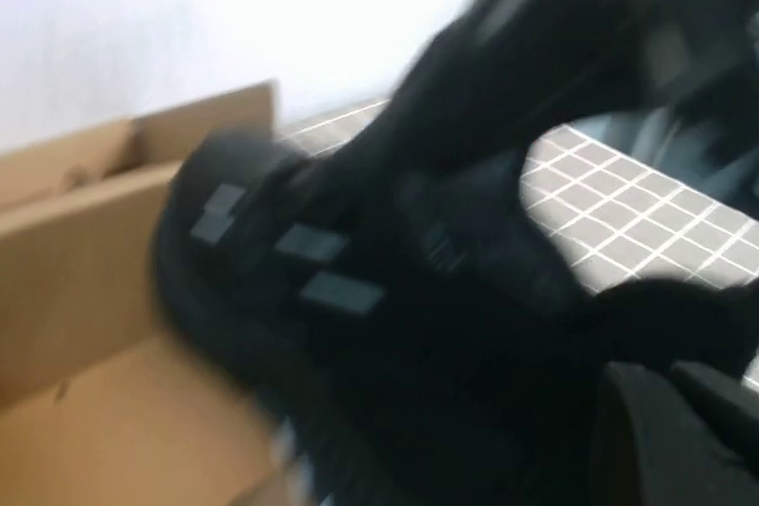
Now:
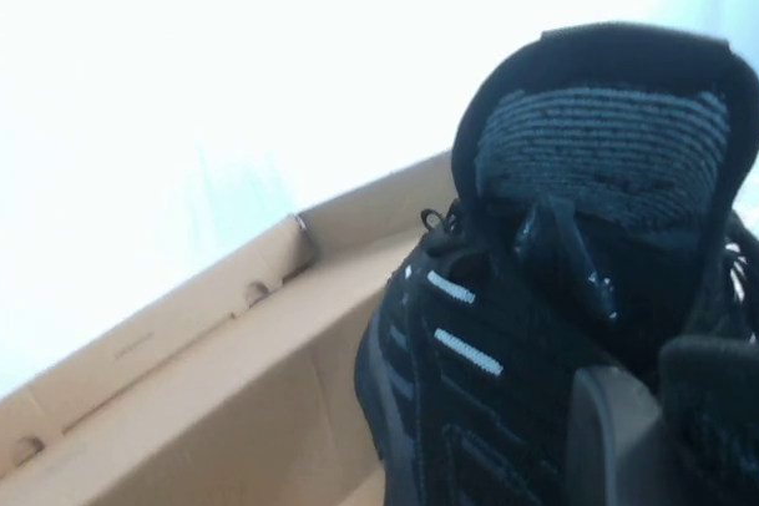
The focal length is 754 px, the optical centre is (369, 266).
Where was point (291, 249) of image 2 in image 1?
[119, 147]
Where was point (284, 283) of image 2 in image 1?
[104, 178]
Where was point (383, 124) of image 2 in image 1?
[235, 56]
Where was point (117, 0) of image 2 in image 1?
out of view
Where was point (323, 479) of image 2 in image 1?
[95, 337]
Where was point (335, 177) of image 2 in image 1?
[179, 93]
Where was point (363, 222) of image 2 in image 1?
[190, 134]
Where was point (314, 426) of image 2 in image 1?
[93, 287]
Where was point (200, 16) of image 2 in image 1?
out of view
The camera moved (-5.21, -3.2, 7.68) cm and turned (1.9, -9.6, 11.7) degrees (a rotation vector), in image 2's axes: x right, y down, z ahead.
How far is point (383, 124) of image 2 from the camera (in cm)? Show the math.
Same point in image 1: (235, 56)
Lens distortion: small
Without the rotation = (235, 56) rotated by (-1.9, 9.6, -11.7) degrees = (326, 104)
Shift in x = 326 - 383 = -57 px
Pixels from centre = 326 - 369 = -43 px
Depth = (focal length * move right - pixels from centre * move ahead) / shift = (754 * (-5.21) - (-43) * 7.68) / (-57) = (-3928.34 - (-330.24)) / (-57) = -3598.1 / (-57) = 63.1 cm
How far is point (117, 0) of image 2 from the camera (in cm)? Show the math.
Same point in image 1: out of view, so can't triangulate
Estimated depth ≈ 45.9 cm
